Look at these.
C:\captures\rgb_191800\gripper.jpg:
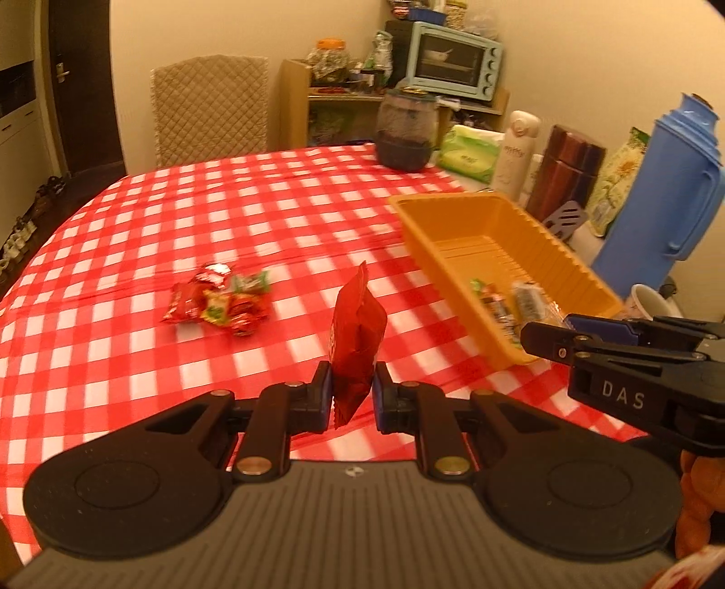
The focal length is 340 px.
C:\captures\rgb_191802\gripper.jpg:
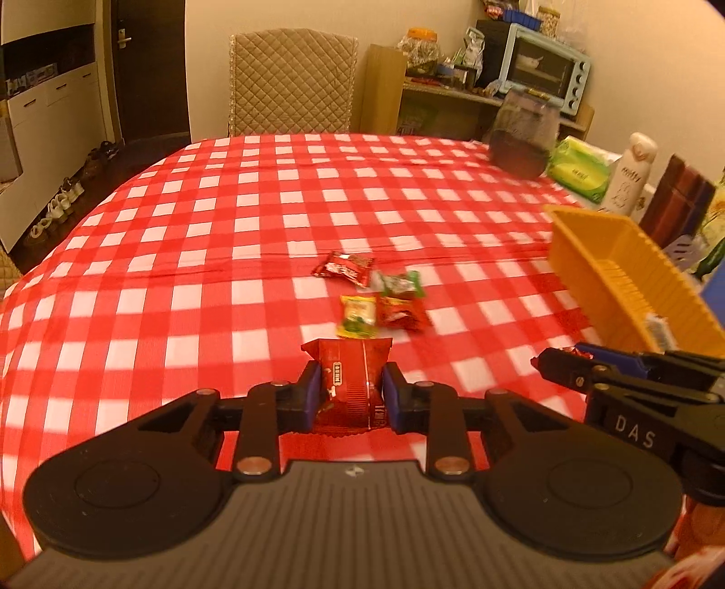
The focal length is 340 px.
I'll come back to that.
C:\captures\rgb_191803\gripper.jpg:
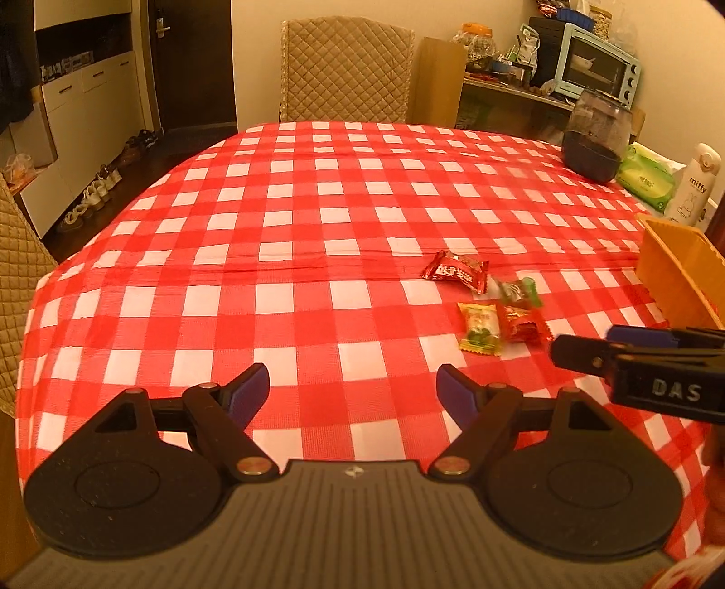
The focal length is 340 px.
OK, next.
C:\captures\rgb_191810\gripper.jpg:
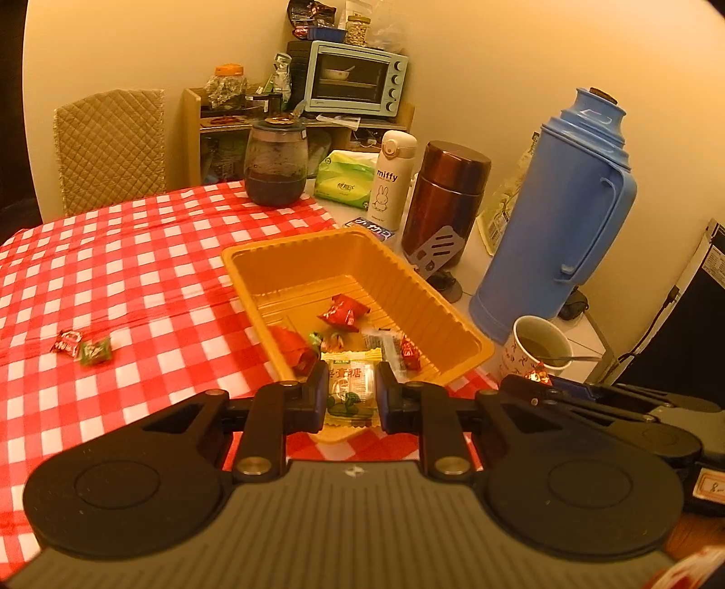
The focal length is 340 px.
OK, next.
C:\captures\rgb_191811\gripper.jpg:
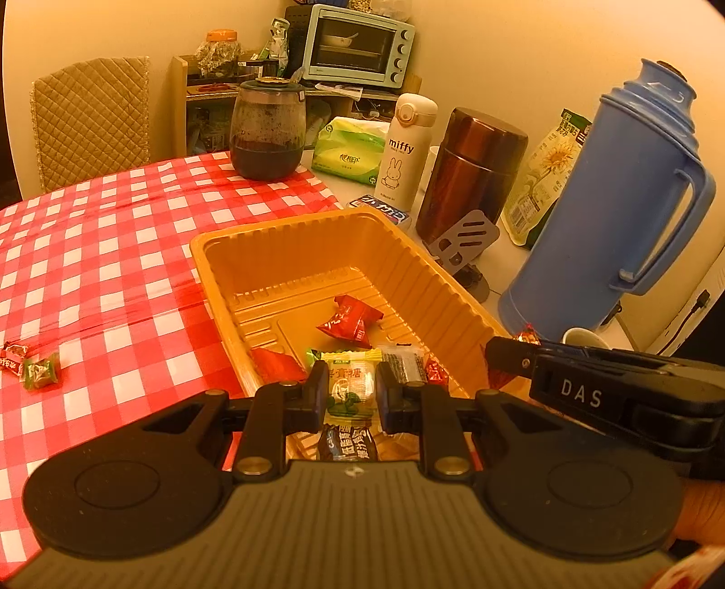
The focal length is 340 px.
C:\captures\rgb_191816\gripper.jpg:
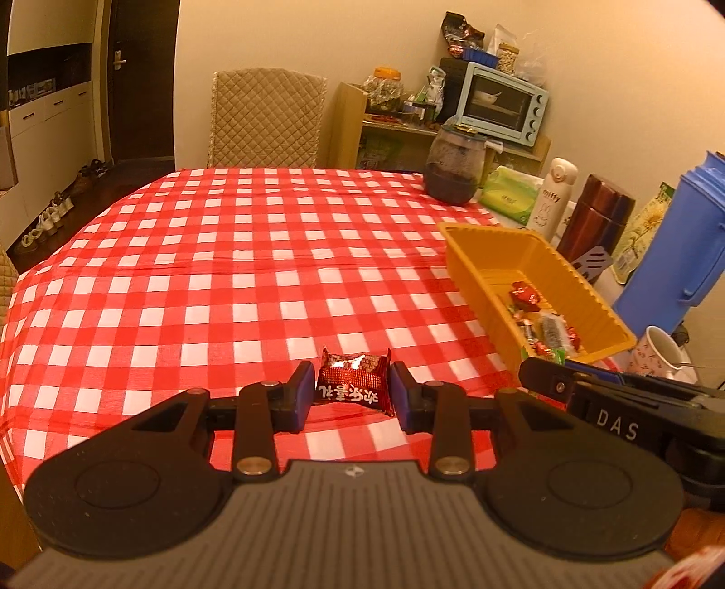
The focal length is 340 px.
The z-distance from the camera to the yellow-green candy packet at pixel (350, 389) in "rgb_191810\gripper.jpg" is 133 mm.
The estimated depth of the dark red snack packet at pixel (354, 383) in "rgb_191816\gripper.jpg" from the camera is 146 mm.
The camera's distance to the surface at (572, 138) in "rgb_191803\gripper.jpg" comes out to 477 mm.
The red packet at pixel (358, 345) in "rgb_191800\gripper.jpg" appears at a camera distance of 125 mm.
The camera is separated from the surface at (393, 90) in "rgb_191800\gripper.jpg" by 594 mm.
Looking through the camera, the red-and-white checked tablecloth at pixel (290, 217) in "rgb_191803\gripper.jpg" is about 319 mm away.
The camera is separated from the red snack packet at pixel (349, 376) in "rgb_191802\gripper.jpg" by 133 mm.
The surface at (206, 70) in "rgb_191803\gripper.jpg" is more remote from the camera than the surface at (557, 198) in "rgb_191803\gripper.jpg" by 1813 mm.
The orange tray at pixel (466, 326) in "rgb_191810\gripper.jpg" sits 361 mm from the camera.
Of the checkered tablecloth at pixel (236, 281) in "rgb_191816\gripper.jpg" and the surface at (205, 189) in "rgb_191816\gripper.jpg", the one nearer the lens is the checkered tablecloth at pixel (236, 281) in "rgb_191816\gripper.jpg".
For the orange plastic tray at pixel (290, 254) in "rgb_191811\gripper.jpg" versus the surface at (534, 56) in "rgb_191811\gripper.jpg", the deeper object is the surface at (534, 56) in "rgb_191811\gripper.jpg".
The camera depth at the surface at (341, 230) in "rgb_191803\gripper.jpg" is 307 mm.
